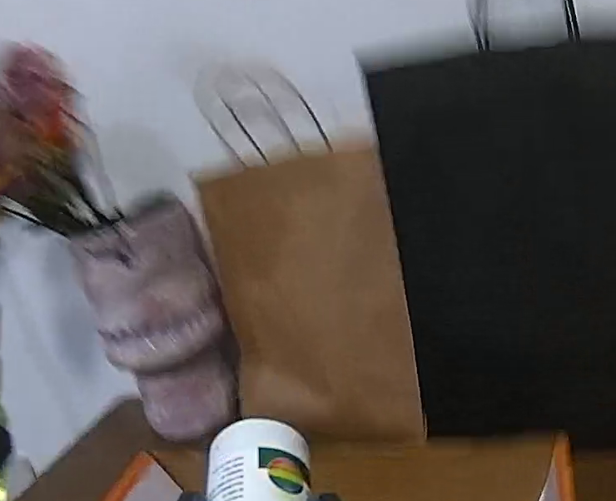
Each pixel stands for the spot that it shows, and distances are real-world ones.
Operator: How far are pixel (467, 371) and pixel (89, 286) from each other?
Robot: Around 14.2 inches
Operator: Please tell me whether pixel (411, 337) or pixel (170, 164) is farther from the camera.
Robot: Pixel (170, 164)
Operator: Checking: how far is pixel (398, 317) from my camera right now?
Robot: Around 20.4 inches
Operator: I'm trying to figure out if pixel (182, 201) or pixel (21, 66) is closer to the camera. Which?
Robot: Pixel (21, 66)
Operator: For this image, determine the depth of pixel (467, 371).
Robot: Around 18.7 inches
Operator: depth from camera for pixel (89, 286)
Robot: Around 22.8 inches
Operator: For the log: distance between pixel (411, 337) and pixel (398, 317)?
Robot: Around 1.3 inches
